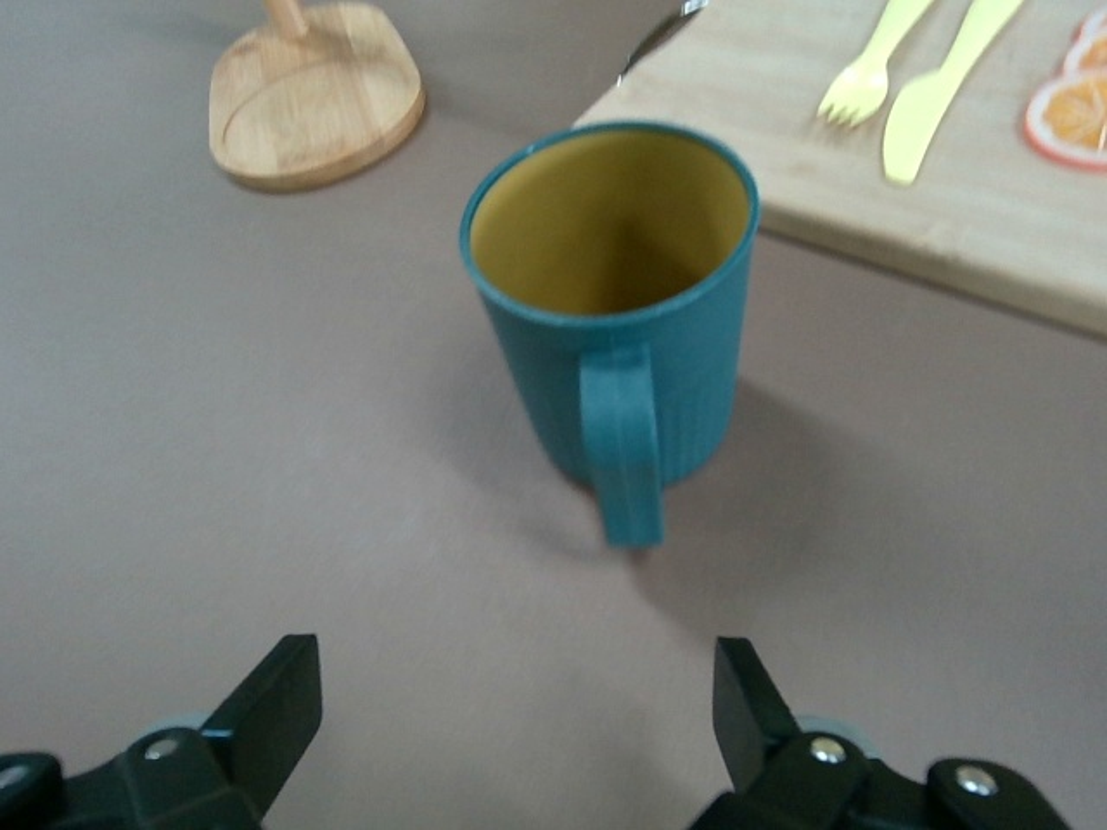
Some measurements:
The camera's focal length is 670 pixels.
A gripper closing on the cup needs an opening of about 7.2 cm.
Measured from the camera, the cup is 23.2 cm away.
